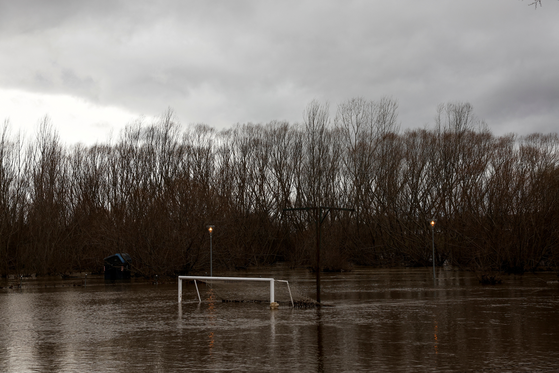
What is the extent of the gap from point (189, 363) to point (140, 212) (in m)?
33.2

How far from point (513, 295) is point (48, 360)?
20123 mm

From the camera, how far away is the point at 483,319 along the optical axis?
14898 mm

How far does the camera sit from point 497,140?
5847 cm

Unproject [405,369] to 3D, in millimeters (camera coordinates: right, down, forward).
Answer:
(1969, 2853, 8422)

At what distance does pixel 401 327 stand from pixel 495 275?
831 inches

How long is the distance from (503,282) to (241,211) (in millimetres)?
35601

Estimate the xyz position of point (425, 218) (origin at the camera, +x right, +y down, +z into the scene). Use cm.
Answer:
(1636, 353, 6031)

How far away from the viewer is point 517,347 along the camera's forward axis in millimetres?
10398

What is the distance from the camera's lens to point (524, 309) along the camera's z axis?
1733cm

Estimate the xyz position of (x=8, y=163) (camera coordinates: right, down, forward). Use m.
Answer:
(-23.80, -2.01, 47.38)

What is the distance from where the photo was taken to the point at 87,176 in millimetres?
63344

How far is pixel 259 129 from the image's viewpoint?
68500mm

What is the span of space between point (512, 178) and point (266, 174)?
3058cm

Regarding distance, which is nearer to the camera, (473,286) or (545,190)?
(473,286)

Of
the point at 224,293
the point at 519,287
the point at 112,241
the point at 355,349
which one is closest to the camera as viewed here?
the point at 355,349

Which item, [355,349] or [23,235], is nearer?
[355,349]

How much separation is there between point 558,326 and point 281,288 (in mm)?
10460

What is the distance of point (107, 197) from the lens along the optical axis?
197 ft

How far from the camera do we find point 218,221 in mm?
40062

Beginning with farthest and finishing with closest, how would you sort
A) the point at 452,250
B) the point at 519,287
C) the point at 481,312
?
the point at 452,250
the point at 519,287
the point at 481,312

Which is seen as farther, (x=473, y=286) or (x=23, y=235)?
(x=23, y=235)

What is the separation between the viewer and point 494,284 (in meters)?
30.8
